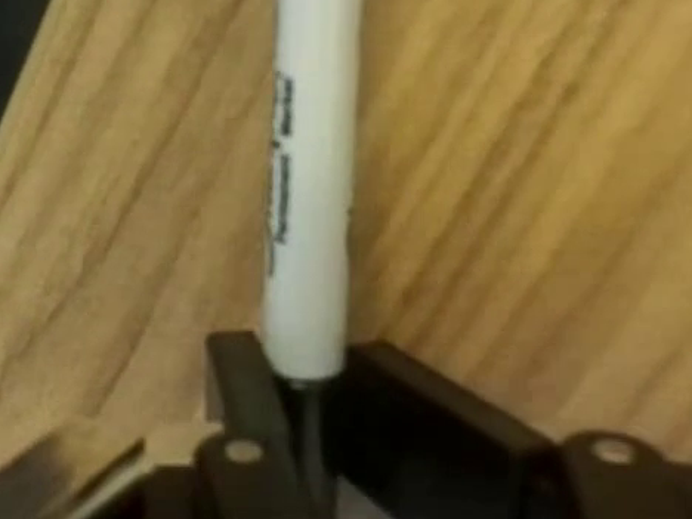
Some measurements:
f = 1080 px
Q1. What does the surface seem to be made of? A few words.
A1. Wood or wood-look laminate

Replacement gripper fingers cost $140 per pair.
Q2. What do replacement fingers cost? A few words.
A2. $140 per pair

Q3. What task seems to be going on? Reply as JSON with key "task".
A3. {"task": "gripping a marker"}

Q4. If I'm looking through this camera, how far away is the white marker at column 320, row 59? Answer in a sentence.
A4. I'd say 147 millimetres.

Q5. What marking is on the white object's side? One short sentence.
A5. It has dark printed lettering running along its length.

